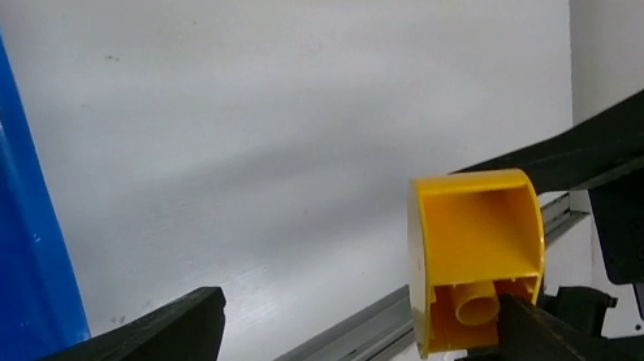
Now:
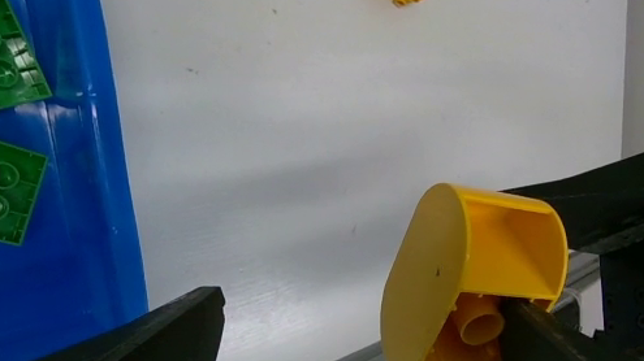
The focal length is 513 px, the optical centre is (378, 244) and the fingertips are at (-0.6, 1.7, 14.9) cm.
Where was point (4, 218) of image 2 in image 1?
out of view
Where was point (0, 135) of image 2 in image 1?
out of view
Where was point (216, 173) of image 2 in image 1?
[150, 166]
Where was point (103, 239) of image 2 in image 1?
[26, 248]
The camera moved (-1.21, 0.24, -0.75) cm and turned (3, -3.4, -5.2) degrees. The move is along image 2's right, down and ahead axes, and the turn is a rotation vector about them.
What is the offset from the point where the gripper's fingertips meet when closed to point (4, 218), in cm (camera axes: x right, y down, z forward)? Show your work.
In image 1: out of view, so can't triangulate
Depth by eye ≈ 24.8 cm
Right of the camera ≈ -18.4 cm
Down from the camera ≈ -1.3 cm
From the fingertips = (right, down, depth) - fingertips = (-18.4, -1.3, 24.8) - (-0.6, 1.7, 14.9) = (-17.8, -3.0, 9.9) cm
Between the fingers? no
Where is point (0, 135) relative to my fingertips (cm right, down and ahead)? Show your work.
In image 1: out of view, so can't triangulate
Depth by eye ≈ 25.4 cm
Right of the camera ≈ -19.0 cm
Down from the camera ≈ -5.5 cm
From the fingertips = (right, down, depth) - fingertips = (-19.0, -5.5, 25.4) - (-0.6, 1.7, 14.9) = (-18.4, -7.2, 10.5) cm
Between the fingers? no
